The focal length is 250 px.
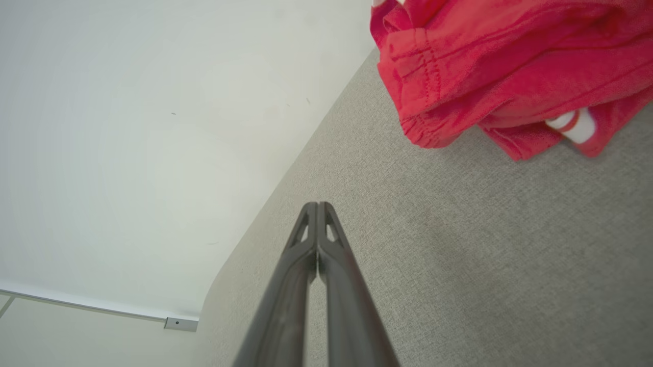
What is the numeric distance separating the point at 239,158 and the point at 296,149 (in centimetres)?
14.6

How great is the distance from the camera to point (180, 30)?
0.45 metres

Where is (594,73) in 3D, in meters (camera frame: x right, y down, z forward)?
(0.105, -0.043, 0.092)

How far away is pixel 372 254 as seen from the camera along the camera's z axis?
0.20 m

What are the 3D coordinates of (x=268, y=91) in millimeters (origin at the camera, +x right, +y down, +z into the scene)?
(-125, -198, 541)

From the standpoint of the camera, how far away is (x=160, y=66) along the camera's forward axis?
1.578 ft

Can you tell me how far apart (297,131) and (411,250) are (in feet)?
1.58

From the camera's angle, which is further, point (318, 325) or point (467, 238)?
point (318, 325)

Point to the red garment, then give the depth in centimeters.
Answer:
(500,66), 10.0 centimeters

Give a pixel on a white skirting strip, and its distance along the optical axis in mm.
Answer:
(92, 308), 805 mm

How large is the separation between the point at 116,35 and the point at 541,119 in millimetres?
625

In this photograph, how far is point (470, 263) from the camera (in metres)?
0.14

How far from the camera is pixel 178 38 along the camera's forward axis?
458 mm

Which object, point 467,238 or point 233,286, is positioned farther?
point 233,286

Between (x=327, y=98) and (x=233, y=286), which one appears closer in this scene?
(x=233, y=286)

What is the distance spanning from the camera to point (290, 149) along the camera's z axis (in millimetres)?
635

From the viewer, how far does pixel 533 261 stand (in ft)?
0.40

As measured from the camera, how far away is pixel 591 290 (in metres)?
0.10

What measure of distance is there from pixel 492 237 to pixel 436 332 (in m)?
0.06
